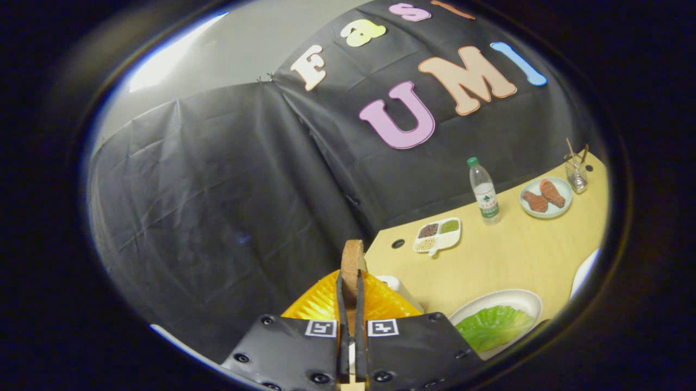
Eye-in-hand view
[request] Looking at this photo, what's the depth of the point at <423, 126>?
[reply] around 72.6 cm
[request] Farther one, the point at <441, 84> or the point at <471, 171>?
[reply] the point at <441, 84>
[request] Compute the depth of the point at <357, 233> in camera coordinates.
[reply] around 101.0 cm
